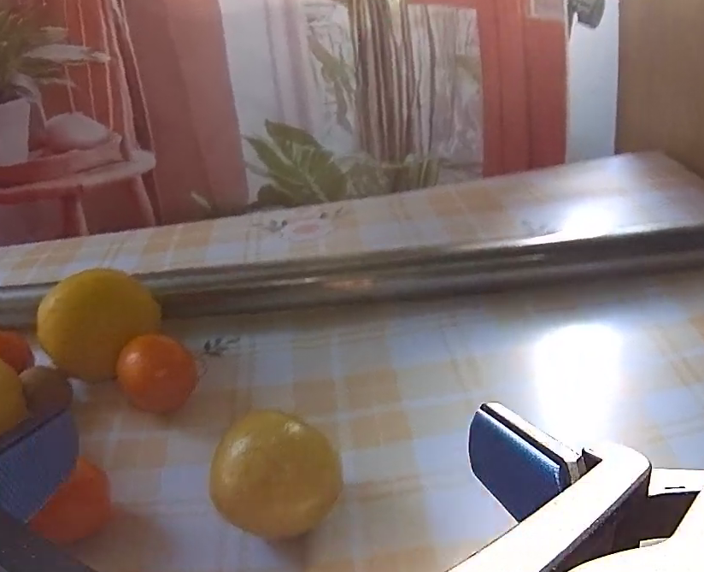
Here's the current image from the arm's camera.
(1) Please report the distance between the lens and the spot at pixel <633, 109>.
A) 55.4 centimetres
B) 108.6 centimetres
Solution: A
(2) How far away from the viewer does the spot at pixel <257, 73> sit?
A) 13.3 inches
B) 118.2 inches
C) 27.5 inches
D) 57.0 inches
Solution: C
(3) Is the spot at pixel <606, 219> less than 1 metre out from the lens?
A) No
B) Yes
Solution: B
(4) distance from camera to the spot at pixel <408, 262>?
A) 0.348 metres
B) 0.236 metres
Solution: A
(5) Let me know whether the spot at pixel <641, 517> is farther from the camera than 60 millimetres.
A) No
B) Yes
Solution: B
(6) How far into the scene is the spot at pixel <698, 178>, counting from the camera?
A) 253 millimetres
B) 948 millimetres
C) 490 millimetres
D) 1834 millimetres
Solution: C
